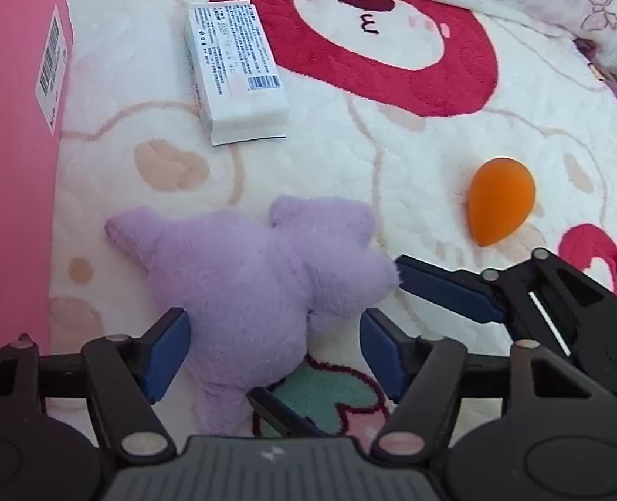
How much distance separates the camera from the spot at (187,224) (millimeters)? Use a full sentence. Measured from the camera, the spot at (187,224) is 168mm away.
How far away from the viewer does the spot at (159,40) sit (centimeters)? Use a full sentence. The spot at (159,40) lies at roughly 21.8cm from the camera.
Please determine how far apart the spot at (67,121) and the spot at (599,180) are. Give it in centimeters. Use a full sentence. In the real scene, the spot at (67,121) and the spot at (599,180) are separated by 37.3cm, point to point.
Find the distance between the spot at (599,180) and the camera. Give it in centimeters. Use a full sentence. The distance from the camera to the spot at (599,180) is 29.3cm.
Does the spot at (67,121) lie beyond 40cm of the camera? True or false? False
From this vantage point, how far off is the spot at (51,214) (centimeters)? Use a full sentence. The estimated depth of the spot at (51,214) from the camera is 17.9cm.
